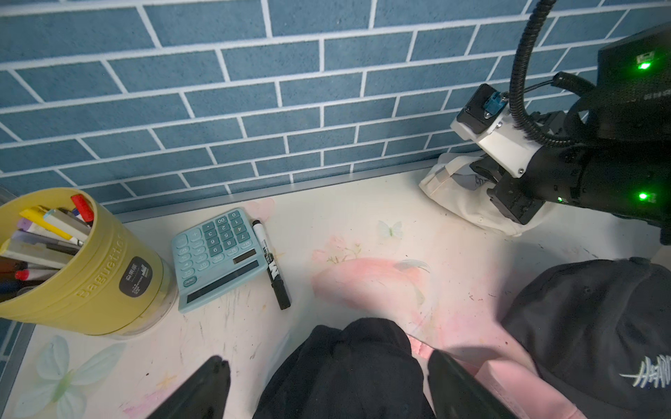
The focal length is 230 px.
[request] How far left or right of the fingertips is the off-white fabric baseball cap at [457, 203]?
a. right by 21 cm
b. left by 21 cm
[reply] a
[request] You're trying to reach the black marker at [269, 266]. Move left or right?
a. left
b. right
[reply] a
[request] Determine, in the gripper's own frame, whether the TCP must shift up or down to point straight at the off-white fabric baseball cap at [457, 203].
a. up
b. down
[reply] b
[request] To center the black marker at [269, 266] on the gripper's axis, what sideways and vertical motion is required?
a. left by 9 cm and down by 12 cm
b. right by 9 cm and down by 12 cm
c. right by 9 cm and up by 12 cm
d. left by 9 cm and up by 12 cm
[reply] a
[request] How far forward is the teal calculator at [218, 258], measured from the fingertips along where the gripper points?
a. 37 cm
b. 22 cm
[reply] b
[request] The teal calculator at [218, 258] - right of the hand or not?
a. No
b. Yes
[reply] a
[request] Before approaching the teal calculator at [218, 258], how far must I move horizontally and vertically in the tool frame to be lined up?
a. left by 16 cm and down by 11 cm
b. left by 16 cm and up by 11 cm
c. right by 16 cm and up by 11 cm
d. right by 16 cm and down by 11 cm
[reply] a
